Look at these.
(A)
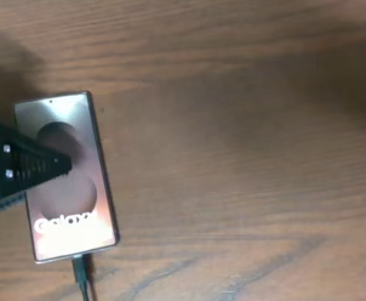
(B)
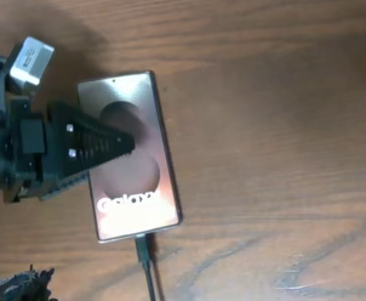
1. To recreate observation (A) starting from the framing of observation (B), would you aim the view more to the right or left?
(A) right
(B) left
(A) right
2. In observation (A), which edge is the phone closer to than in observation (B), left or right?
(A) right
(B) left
(B) left
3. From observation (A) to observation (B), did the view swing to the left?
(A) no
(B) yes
(B) yes
